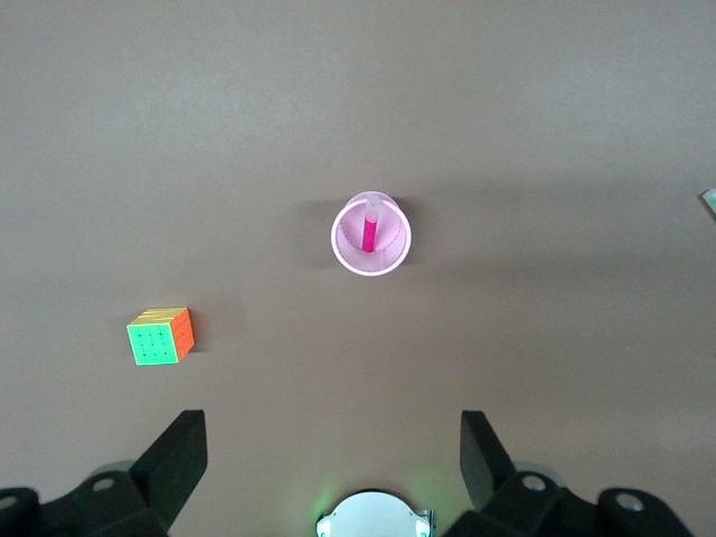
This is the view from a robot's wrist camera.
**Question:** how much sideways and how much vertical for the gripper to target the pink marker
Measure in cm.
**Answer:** 2.4cm right; 11.3cm up

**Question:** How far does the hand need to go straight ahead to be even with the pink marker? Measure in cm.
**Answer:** About 32.3cm

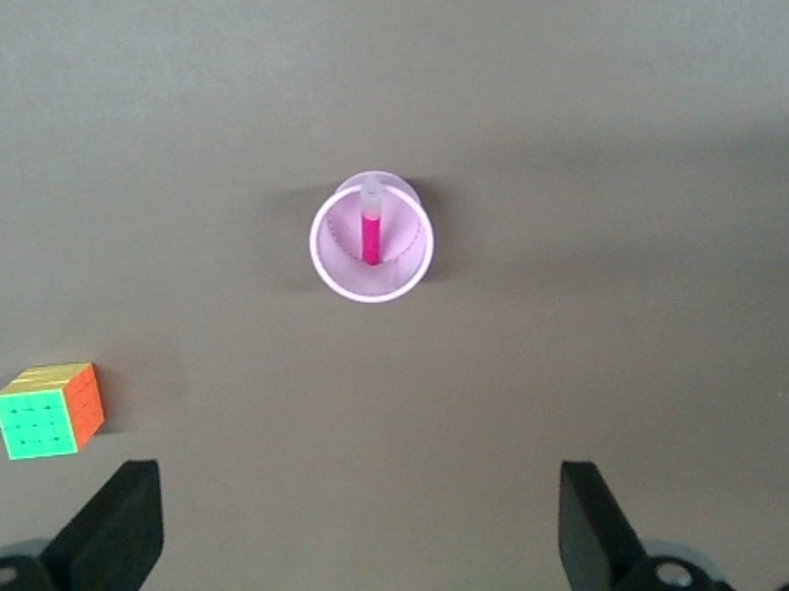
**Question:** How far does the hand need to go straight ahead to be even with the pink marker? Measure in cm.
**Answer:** About 32.6cm

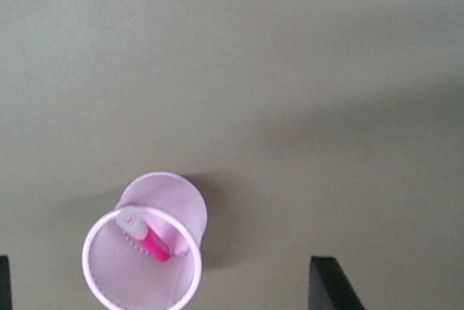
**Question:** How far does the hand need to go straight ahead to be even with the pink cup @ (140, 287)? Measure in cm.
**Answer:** About 24.8cm

